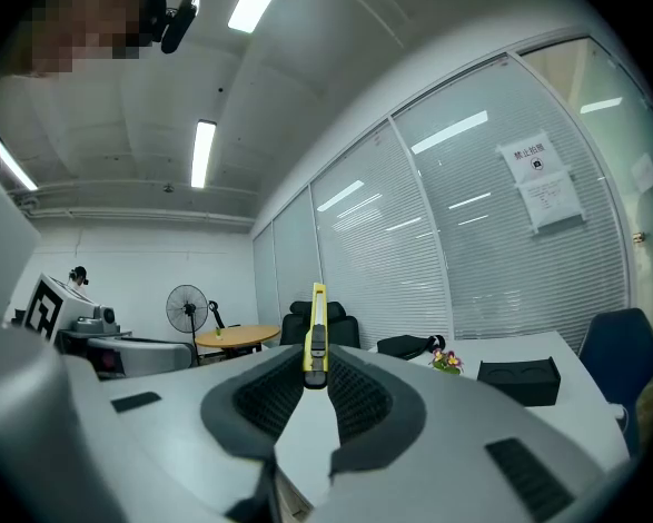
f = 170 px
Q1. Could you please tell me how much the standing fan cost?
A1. Sorry, I can't tell from the photo.

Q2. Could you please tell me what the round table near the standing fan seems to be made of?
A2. The round table's top appears to be made of wood or a wood-look material.

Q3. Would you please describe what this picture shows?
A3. A wide-angle view of an office-like room shows a yellow and black utility knife held upright in the middle by a dark gripper, with white desks, chairs, a standing fan, a round table and a wall of glass panels with blinds behind it.

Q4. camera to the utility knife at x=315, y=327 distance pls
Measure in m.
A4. The utility knife at x=315, y=327 is at a depth of 0.13 metres.

